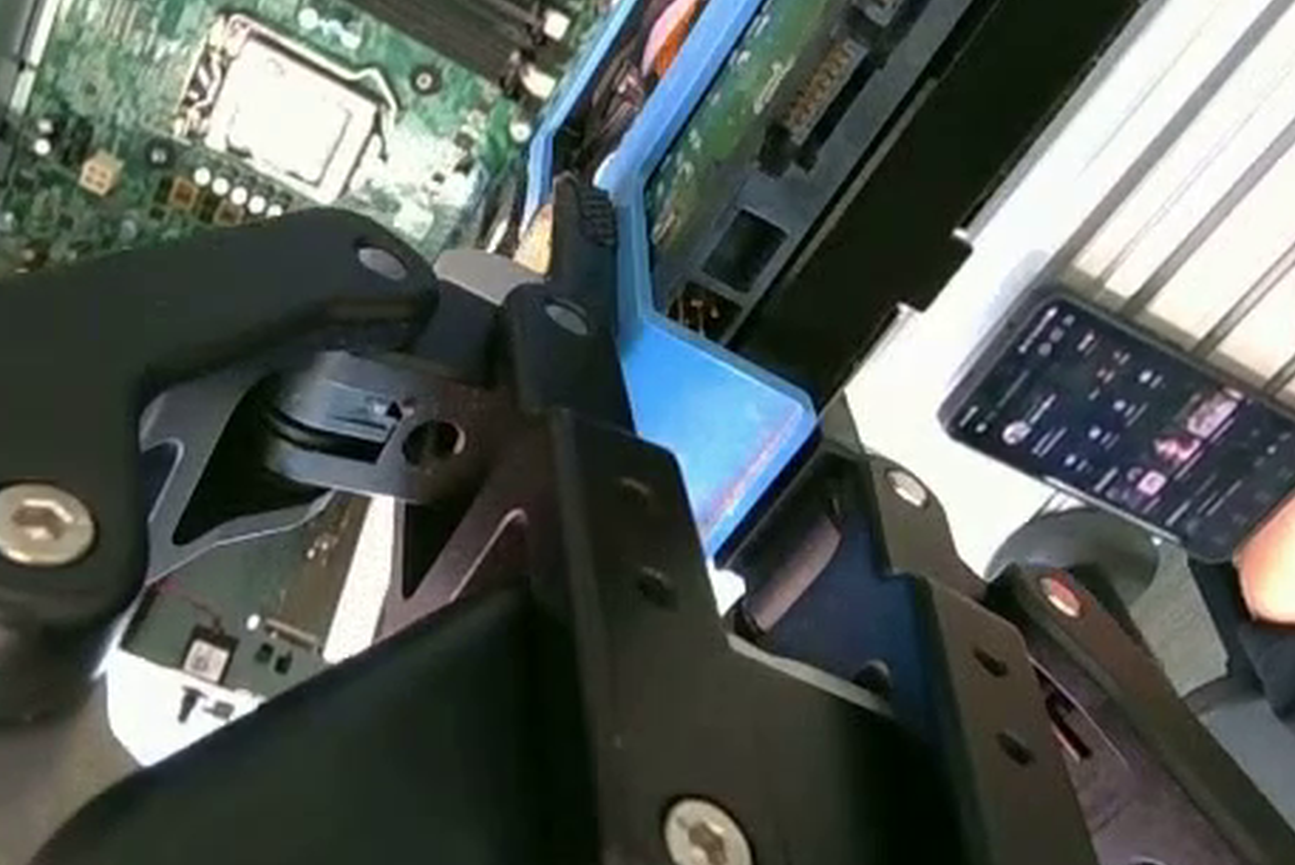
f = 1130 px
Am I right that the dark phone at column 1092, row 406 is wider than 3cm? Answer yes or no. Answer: yes
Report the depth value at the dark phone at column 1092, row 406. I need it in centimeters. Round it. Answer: Along the camera's viewing axis, the dark phone at column 1092, row 406 is 47cm out.
